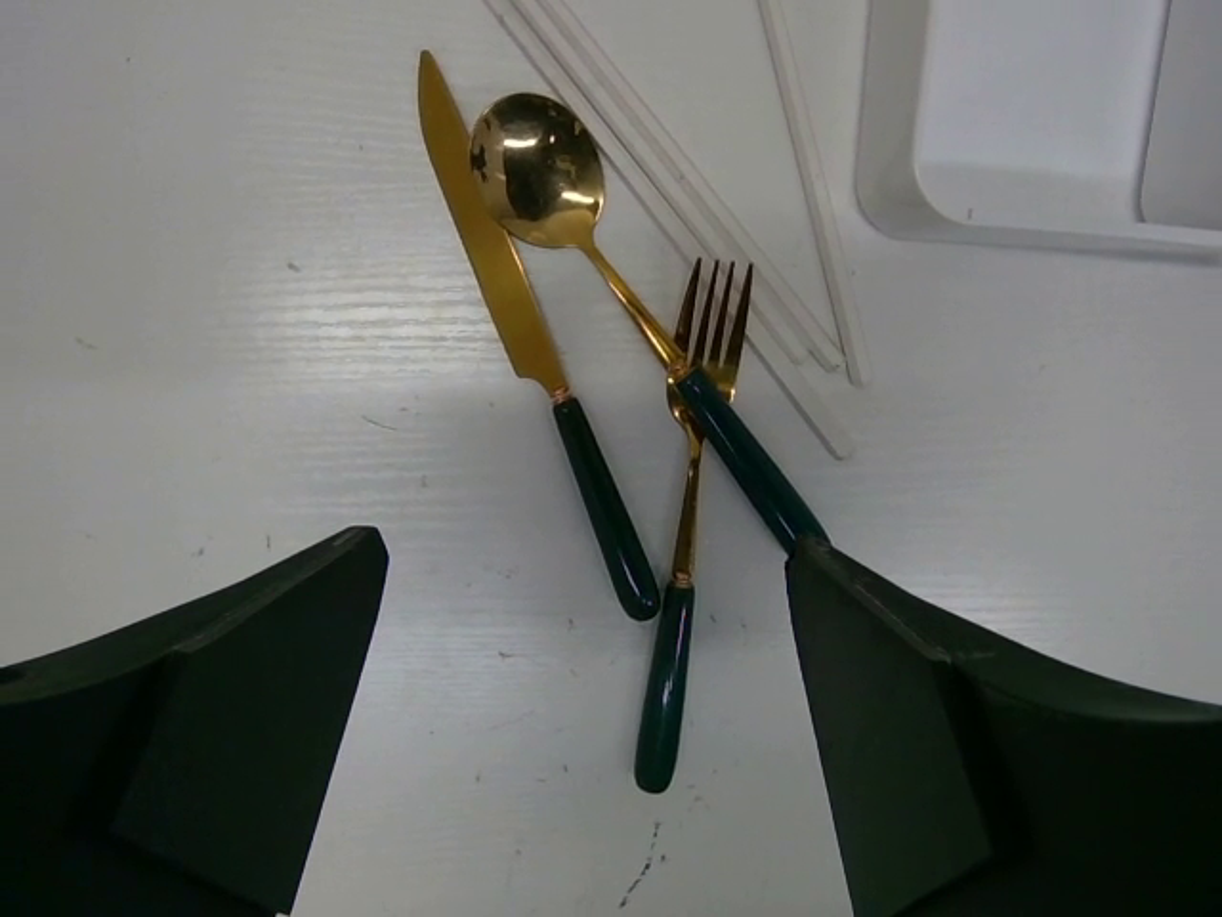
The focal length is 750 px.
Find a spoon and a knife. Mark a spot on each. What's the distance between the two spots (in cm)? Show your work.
Spoon: pixel (537, 163), depth: about 22.9 cm
Knife: pixel (493, 258), depth: about 24.3 cm
Difference in the image plane: about 3.0 cm
Depth difference = 24.3 - 22.9 = 1.4 cm
Distance = sqrt(difference in the image plane^2 + depth difference^2) = sqrt(3.0^2 + 1.4^2) = 3.3 cm
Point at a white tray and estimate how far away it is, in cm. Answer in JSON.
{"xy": [1003, 106], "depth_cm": 24.8}
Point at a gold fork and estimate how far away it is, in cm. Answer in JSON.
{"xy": [673, 644], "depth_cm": 26.7}
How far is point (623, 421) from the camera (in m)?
0.258
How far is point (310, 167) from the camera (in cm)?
23.6
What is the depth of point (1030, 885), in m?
0.067
